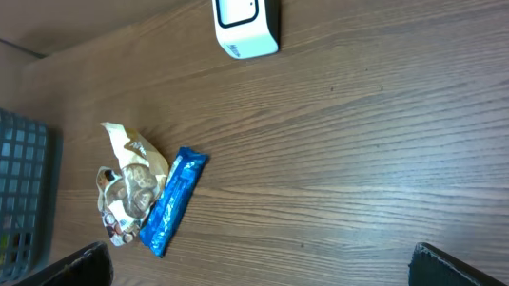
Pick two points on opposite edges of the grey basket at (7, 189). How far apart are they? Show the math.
True size ≈ 34.7 cm
Edges: (8, 112), (8, 280)
Size in pixels = 280 - 112 = 168 px
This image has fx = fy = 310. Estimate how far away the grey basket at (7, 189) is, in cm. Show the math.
Depth = focal length · true size / size in pixels = 310 · 34.7 / 168 = 64.0 cm
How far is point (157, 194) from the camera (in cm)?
54.8
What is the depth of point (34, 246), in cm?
67.0
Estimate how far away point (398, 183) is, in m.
0.37
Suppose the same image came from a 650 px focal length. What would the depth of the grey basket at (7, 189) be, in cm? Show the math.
Depth = focal length · true size / size in pixels = 650 · 34.7 / 168 = 134.3 cm
